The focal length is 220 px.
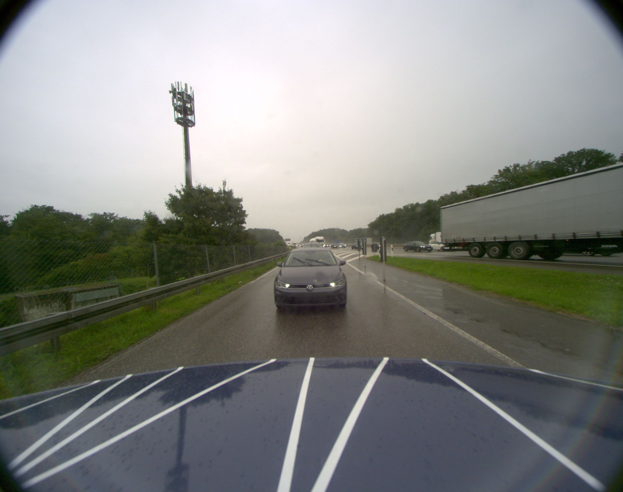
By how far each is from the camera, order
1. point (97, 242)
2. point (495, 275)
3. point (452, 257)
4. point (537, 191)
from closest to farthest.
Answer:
point (495, 275) → point (537, 191) → point (452, 257) → point (97, 242)

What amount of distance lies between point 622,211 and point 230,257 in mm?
19231

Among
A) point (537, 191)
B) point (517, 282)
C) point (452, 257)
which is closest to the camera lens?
point (517, 282)

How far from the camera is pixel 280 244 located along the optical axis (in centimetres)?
3166

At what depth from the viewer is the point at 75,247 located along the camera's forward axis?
6114 centimetres

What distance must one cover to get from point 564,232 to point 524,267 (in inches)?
120

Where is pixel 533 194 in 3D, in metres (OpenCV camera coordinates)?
(11.54, -2.81, 11.41)

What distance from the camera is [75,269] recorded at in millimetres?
36472

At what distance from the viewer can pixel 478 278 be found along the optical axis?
343 inches

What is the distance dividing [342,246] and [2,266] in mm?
78352

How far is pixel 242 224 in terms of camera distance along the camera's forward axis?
17216 millimetres

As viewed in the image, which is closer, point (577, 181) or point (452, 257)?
point (577, 181)

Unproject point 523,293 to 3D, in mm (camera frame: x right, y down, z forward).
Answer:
(6094, 1305, 6314)

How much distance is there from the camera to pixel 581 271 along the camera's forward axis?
324 inches

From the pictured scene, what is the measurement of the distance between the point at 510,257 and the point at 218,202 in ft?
68.4

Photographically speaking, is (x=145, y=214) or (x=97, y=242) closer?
(x=145, y=214)

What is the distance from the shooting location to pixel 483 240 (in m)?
14.2

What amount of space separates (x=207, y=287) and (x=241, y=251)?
31.5 ft

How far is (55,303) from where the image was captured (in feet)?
86.4

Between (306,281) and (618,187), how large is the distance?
13.1m

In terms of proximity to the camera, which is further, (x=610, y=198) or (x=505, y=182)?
(x=505, y=182)

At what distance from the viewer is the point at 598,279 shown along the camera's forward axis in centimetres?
639

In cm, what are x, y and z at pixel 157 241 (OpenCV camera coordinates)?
(-1098, -48, 1552)
